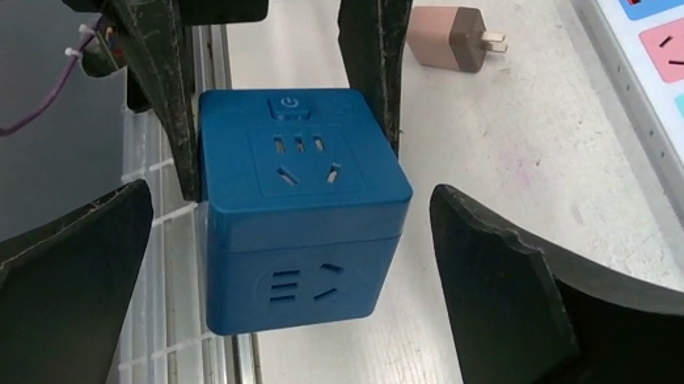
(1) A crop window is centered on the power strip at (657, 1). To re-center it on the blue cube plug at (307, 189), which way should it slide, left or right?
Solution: Left
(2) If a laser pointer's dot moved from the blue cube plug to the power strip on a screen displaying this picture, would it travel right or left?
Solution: Right
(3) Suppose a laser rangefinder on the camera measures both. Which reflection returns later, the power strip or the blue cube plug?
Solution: The power strip
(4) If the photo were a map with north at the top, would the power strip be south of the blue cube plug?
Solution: No
